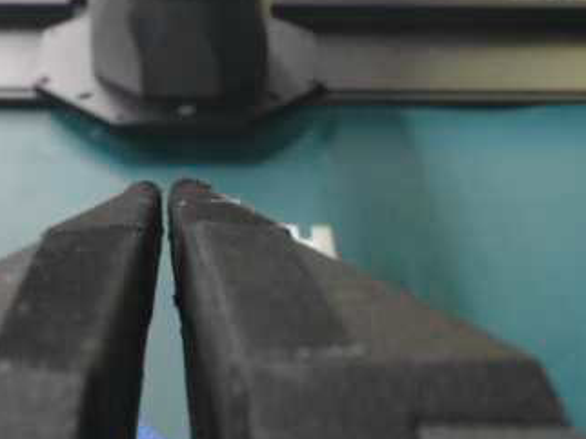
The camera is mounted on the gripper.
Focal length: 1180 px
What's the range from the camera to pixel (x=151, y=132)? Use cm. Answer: 71.7 cm
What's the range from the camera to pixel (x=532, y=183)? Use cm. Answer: 72.9 cm
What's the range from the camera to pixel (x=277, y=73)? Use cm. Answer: 76.0 cm
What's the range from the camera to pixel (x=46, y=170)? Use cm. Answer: 70.0 cm
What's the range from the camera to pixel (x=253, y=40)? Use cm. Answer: 70.5 cm
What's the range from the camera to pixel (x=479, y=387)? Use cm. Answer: 8.8 cm
